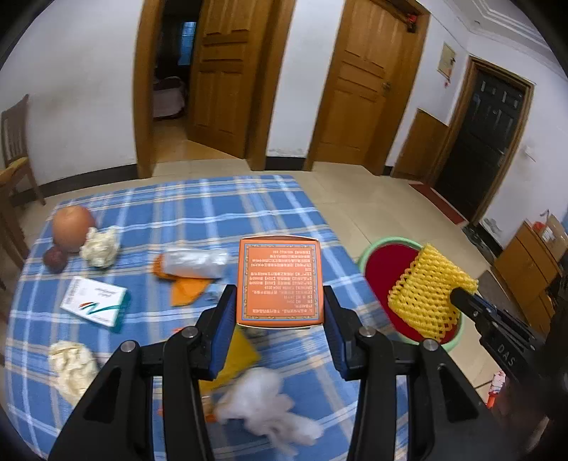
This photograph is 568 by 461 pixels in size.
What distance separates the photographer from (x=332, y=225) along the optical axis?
1329 millimetres

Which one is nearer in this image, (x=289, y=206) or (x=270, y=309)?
(x=270, y=309)

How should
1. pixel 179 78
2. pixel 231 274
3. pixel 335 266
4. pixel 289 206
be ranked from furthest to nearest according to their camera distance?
pixel 179 78
pixel 289 206
pixel 335 266
pixel 231 274

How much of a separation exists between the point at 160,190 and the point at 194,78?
1.972 metres

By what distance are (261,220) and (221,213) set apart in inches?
2.58

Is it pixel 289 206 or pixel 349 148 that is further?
pixel 349 148

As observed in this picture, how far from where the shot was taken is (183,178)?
146.1 cm

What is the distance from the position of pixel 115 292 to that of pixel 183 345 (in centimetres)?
18.8

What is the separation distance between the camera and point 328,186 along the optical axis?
67.01 inches

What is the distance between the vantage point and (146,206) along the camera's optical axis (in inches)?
12.50

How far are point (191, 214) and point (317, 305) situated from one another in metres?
0.279

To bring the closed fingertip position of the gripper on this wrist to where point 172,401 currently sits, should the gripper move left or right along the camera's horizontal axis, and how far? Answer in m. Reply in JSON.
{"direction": "left", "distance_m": 0.029}

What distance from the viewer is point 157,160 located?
1.626 meters

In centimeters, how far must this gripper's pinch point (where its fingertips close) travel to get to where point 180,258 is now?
12.4

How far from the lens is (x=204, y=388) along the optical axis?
0.475 ft

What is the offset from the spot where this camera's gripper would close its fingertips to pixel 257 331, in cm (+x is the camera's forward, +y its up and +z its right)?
(8.0, -6.6, -2.4)

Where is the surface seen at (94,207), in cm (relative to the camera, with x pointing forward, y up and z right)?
(29.2, 5.1, -34.8)

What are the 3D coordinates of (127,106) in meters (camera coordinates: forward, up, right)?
(0.959, 0.825, -0.994)

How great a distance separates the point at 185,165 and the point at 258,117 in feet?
2.326

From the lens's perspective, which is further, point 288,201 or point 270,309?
point 288,201

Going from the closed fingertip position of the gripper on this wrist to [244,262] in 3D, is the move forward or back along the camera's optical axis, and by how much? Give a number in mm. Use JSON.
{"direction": "back", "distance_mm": 19}

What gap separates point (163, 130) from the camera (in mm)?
2217

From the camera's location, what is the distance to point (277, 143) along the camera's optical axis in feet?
5.165

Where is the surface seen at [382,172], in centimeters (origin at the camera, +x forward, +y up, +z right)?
(215.6, 69.2, 111.8)

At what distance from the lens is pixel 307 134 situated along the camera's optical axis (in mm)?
1606

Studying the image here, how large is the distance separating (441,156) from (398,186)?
92.8cm

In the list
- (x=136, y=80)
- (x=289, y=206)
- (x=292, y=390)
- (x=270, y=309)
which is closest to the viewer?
(x=270, y=309)
